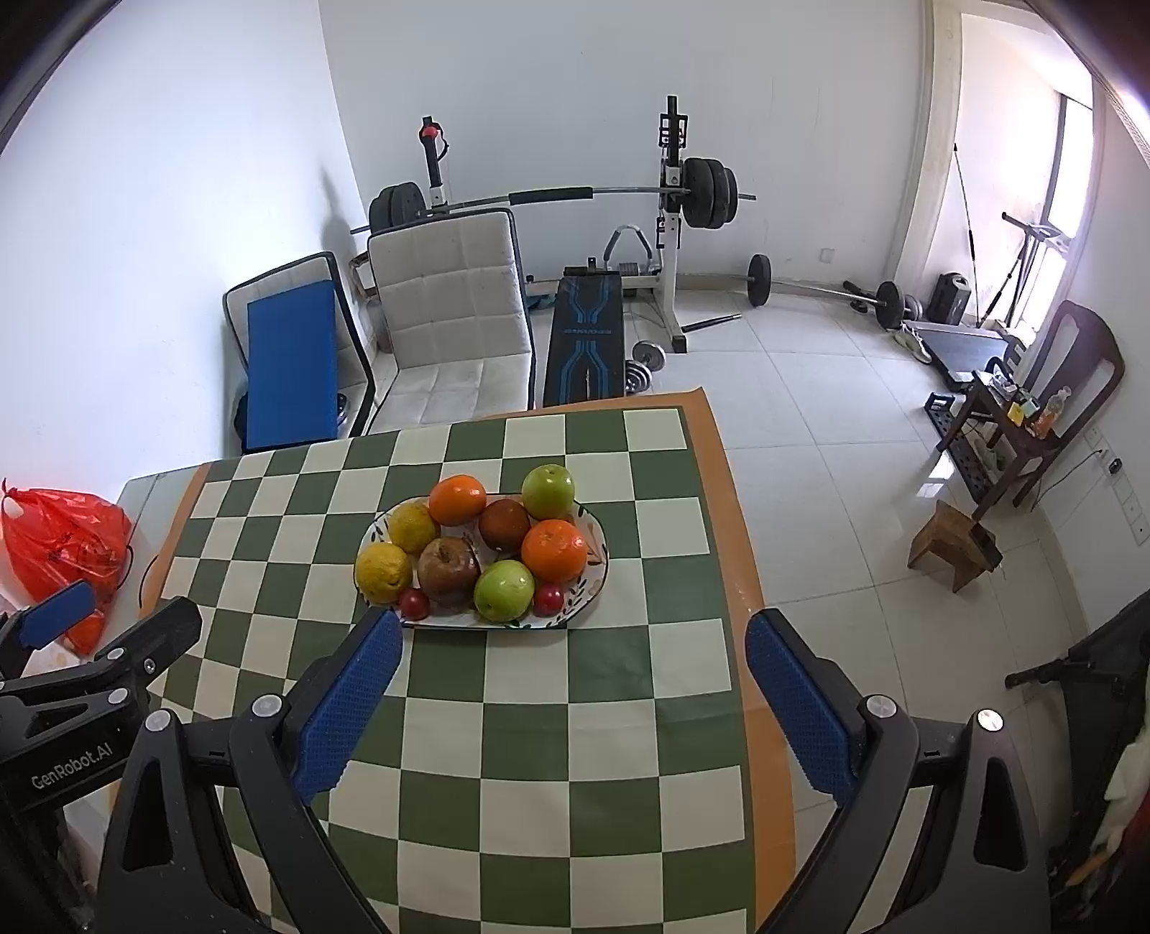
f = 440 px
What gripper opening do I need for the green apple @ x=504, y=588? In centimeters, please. 6.0
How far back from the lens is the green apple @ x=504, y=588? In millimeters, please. 380
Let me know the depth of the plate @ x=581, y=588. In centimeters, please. 42.1
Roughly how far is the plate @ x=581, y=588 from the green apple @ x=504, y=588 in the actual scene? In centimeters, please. 7.9
